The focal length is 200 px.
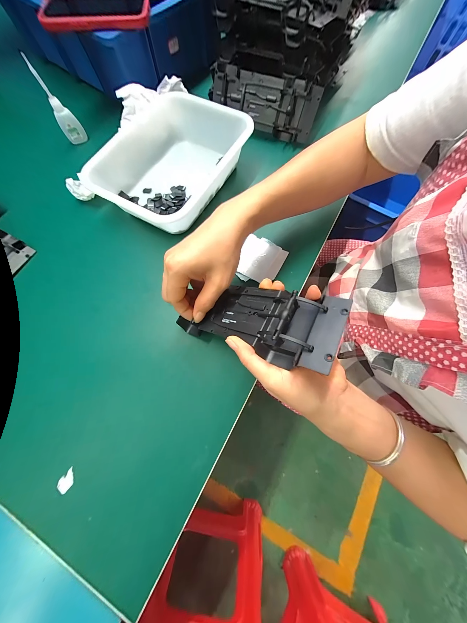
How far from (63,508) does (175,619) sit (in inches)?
20.32

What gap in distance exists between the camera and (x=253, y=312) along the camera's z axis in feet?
0.684

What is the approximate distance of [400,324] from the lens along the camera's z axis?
18.8 cm

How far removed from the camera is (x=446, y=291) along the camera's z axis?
158 mm

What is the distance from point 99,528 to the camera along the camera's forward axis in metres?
0.210

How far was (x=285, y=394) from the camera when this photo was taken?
0.166 m

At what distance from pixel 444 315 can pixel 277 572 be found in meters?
1.171

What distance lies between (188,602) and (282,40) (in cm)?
145.9

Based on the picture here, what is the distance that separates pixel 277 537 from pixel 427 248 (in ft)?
3.779

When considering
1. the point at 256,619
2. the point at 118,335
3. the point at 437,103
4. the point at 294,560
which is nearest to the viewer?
the point at 437,103

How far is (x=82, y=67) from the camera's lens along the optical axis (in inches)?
17.26

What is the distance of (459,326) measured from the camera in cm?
14.9

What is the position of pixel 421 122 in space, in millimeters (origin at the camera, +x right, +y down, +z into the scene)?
(179, -179, 187)

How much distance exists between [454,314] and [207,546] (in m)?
1.156

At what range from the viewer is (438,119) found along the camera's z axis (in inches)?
7.01

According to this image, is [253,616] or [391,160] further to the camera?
[253,616]

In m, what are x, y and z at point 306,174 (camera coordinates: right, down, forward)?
(0.081, -0.153, 0.221)

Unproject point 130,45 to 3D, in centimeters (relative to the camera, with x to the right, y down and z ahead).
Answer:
(-17.9, -46.3, 34.3)

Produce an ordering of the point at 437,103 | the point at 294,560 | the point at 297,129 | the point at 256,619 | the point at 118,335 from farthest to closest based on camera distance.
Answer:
the point at 294,560 > the point at 256,619 > the point at 297,129 > the point at 118,335 > the point at 437,103

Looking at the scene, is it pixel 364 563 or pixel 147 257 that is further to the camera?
pixel 364 563

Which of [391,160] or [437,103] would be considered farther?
[391,160]

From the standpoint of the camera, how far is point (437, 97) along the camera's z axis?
172mm

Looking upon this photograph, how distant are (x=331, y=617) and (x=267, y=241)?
3.646 ft
